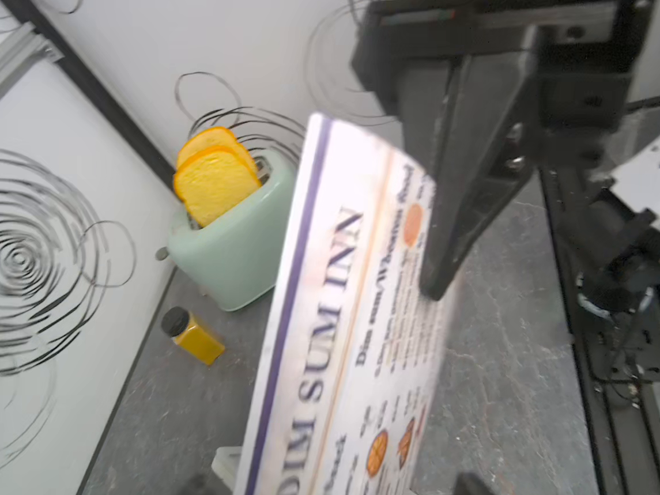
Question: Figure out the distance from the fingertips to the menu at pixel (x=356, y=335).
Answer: 4.0 centimetres from the fingertips.

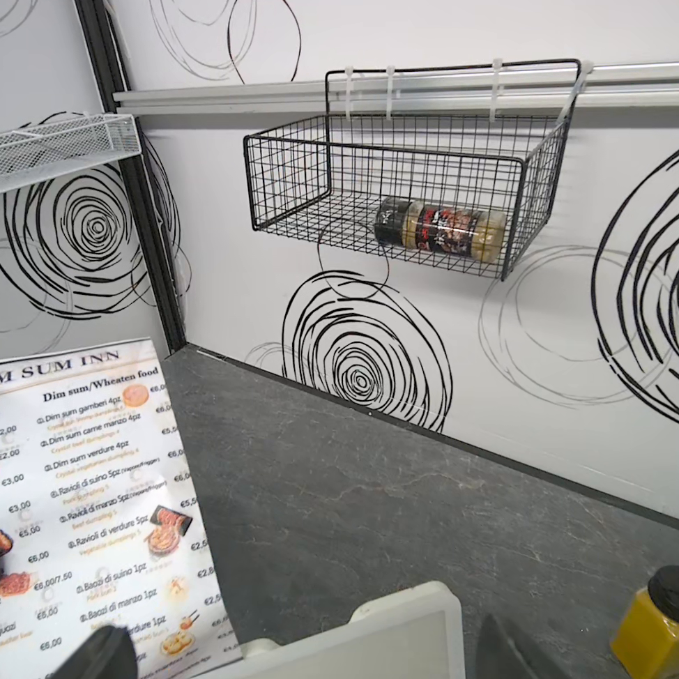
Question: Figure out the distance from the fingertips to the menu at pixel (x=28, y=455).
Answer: 19.3 centimetres from the fingertips.

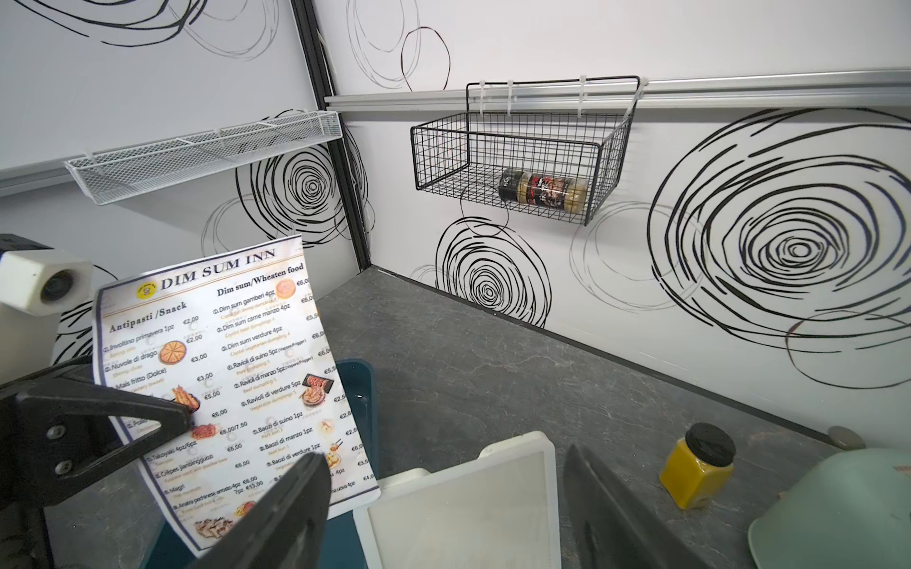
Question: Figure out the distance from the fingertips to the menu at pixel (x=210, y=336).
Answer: 20.0 centimetres from the fingertips.

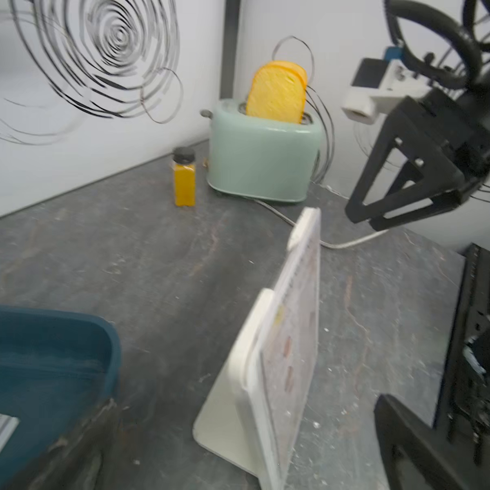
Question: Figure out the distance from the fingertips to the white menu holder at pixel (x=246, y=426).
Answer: 8.9 centimetres from the fingertips.

